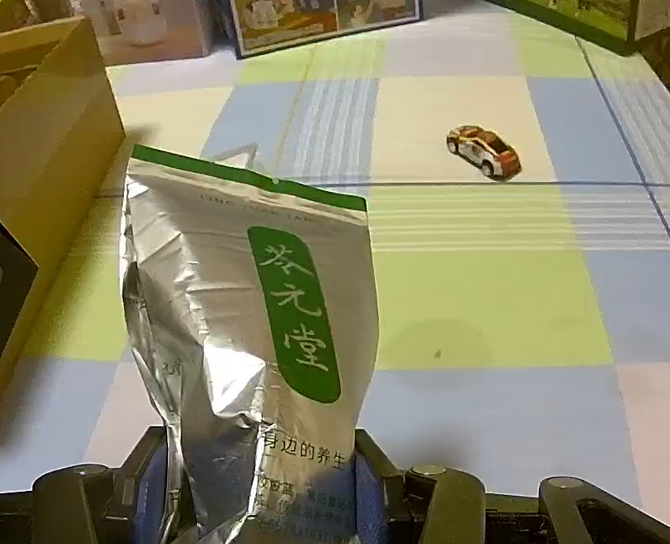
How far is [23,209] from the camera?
379 millimetres

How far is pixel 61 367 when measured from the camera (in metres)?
0.362

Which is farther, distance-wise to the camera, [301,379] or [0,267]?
[0,267]

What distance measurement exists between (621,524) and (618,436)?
25.5 centimetres

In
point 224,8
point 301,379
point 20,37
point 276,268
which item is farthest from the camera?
point 224,8

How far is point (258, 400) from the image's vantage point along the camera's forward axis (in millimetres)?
117

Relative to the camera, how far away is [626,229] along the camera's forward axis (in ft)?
1.362

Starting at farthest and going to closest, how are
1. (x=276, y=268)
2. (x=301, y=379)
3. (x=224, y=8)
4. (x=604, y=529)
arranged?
(x=224, y=8) → (x=276, y=268) → (x=301, y=379) → (x=604, y=529)

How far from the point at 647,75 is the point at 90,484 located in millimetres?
656

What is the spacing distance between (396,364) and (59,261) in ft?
0.846

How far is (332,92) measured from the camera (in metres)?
0.581

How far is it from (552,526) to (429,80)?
1.828 ft

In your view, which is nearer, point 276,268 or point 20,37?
point 276,268

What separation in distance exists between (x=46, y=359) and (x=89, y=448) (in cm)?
8.2

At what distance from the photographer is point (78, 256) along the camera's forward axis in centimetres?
43.9

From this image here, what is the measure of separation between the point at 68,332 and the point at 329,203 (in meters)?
0.279

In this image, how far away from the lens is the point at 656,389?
0.317m

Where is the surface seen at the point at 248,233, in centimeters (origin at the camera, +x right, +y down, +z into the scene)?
(-2.1, -0.9, 15.1)

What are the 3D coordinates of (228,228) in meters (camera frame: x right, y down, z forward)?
(-0.026, -0.011, 0.150)

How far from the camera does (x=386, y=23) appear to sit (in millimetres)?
676

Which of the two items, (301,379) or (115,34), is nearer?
(301,379)

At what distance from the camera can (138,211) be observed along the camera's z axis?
0.488 feet

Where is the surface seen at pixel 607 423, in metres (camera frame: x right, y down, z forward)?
(0.148, 0.079, 0.306)
